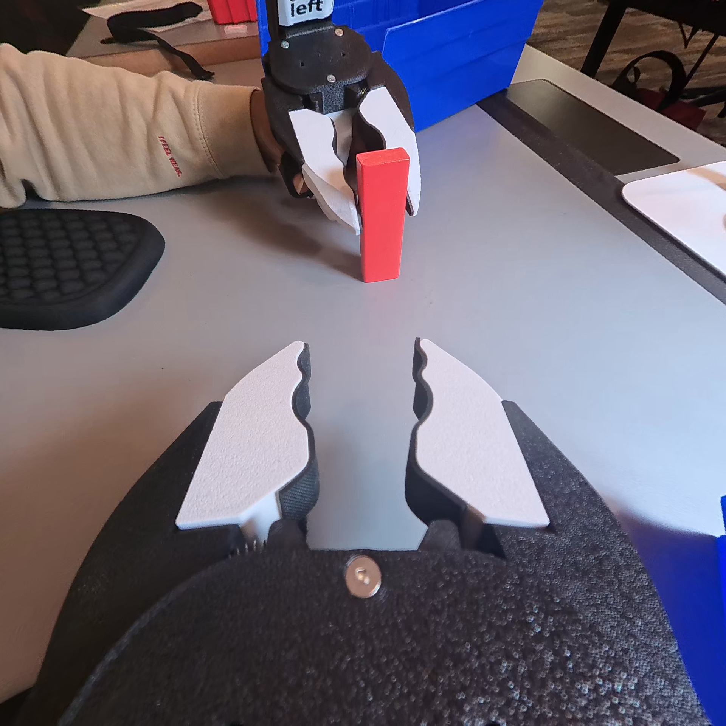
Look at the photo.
Not the pixel distance, the real one: how far is the point at (128, 250) from the point at (670, 231), in m?
Answer: 0.463 meters.
From the camera's point of view, is the point at (162, 190) or the point at (370, 464) farther away?
Answer: The point at (162, 190).
So how much further back is the point at (219, 297) than the point at (377, 134), then, in m?
Answer: 0.038 meters.
